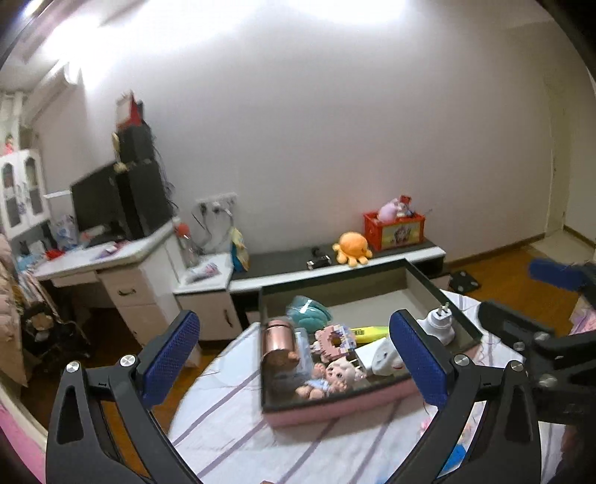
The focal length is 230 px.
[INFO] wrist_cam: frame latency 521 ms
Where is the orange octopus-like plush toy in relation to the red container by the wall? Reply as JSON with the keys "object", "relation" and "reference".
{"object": "orange plush toy", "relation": "next to", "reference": "red container"}
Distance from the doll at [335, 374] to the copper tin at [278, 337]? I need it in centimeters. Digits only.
8.0
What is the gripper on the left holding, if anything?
Nothing
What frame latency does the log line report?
The log line reports a frame latency of 521 ms.
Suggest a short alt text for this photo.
Robot grippers facing a box of small items in a room
